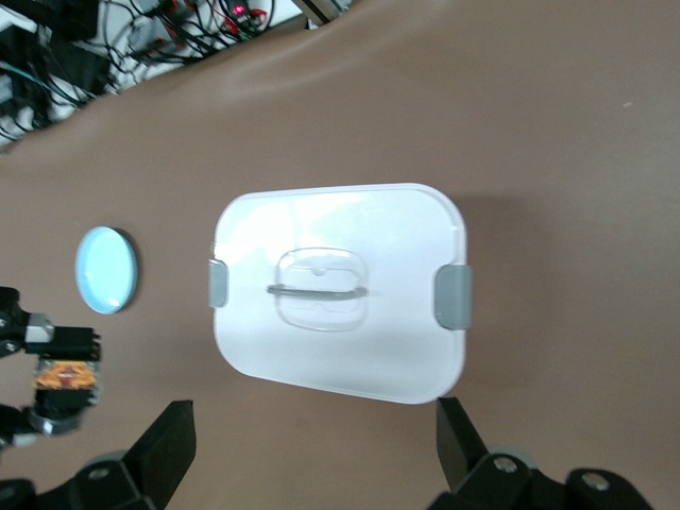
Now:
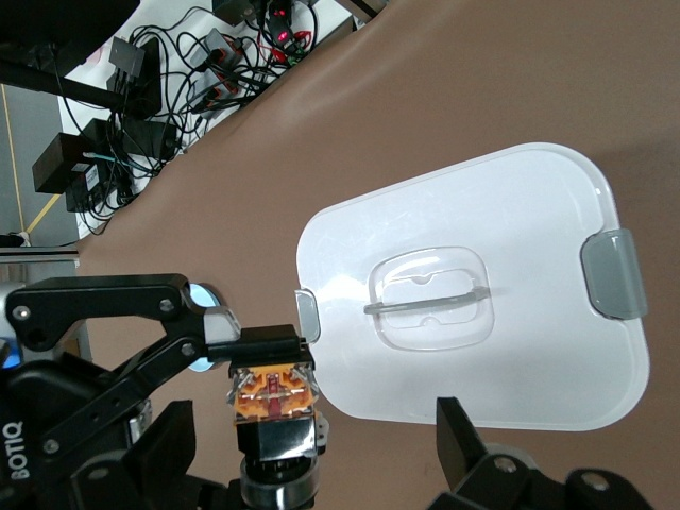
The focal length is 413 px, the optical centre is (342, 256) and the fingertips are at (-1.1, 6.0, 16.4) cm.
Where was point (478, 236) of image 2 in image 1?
[367, 247]
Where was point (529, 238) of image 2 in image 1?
[402, 257]
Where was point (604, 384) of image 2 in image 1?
[428, 373]
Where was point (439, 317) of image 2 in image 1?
[326, 304]
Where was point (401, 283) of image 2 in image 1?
[302, 271]
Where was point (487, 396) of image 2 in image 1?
[349, 371]
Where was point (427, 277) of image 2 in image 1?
[323, 271]
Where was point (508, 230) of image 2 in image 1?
[389, 247]
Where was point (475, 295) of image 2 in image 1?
[354, 294]
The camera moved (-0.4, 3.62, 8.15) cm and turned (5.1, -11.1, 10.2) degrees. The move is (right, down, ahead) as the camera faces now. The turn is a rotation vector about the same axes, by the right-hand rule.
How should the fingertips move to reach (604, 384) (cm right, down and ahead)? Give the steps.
Match in image 1: (428, 373)
Lens distortion: small
With the camera's turn undone = (428, 373) rotated by (-5.1, 11.1, -10.2) degrees = (545, 397)
Shift in x = 545 - 604 = -59 px
Pixels from centre = 545 - 342 = 203 px
Depth = (focal length · move right - pixels from centre · move ahead) / shift = (413 · (-0.4) - 203 · 8.15) / (-59) = (-165.2 - 1654.45) / (-59) = -1819.65 / (-59) = 30.8 cm
Right of the camera ≈ 19.8 cm
Down from the camera ≈ 9.6 cm
From the fingertips = (right, down, depth) - fingertips = (19.8, 9.6, 30.8) - (-1.1, 6.0, 16.4) = (20.9, 3.6, 14.4) cm
Is that point where the fingertips would close? no
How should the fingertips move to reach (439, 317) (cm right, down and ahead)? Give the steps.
Match in image 1: (326, 304)
Lens distortion: small
With the camera's turn undone = (326, 304) rotated by (-5.1, 11.1, -10.2) degrees = (419, 337)
Shift in x = 419 - 439 = -20 px
Pixels from centre = 419 - 342 = 77 px
Depth = (focal length · move right - pixels from centre · move ahead) / shift = (413 · (-0.4) - 77 · 8.15) / (-20) = (-165.2 - 627.55) / (-20) = -792.75 / (-20) = 39.6 cm
Right of the camera = (x - centre x) · depth / focal length = (439 - 342) · 39.6 / 413 = 9.3 cm
Down from the camera = (y - centre y) · depth / focal length = (317 - 256) · 39.6 / 413 = 5.8 cm
From the fingertips = (right, down, depth) - fingertips = (9.3, 5.8, 39.6) - (-1.1, 6.0, 16.4) = (10.4, -0.2, 23.2) cm
Is that point where the fingertips would close? no
